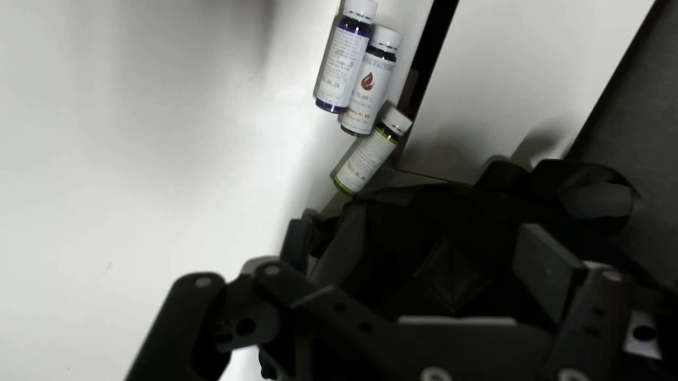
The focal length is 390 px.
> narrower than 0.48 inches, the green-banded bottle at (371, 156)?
No.
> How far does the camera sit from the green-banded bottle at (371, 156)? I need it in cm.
30.4 centimeters.
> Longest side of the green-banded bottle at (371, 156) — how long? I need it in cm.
7.7 centimeters.
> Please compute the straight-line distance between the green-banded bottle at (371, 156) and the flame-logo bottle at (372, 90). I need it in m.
0.052 meters.
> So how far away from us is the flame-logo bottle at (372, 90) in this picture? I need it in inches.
11.0 inches.
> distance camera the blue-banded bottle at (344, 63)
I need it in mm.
268 millimeters.
